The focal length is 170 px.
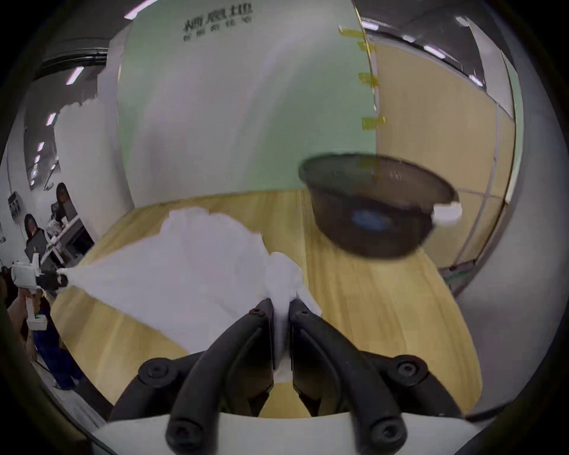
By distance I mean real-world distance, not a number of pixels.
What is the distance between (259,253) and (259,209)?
0.209 meters

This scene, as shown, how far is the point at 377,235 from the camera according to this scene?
10.67 inches

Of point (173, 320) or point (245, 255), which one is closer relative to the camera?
point (173, 320)

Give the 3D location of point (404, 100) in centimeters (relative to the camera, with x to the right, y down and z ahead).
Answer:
(48.7, -51.8, 43.7)

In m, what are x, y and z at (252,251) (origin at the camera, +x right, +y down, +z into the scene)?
(-0.065, 0.047, 0.331)

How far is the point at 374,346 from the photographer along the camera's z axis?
0.562 feet

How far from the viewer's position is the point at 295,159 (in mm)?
570

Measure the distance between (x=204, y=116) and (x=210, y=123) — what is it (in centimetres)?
4.2

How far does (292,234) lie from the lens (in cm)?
39.3

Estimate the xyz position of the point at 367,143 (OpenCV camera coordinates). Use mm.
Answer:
(307, -313, 527)

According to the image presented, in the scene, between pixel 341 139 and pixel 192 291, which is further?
pixel 341 139

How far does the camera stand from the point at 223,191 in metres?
0.635

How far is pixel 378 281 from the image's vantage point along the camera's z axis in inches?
10.29

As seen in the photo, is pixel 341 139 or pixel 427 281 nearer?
pixel 427 281

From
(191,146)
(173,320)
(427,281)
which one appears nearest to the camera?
(173,320)

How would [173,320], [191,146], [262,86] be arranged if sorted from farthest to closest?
[191,146] > [262,86] > [173,320]

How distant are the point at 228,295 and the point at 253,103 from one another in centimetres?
58.4

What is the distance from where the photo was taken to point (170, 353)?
0.533 feet

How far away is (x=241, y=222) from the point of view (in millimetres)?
454

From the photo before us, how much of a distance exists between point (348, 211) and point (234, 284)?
8.88 inches

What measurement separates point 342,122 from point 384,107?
20.3 centimetres

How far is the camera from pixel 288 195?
0.570 metres

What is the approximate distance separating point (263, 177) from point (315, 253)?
388 millimetres
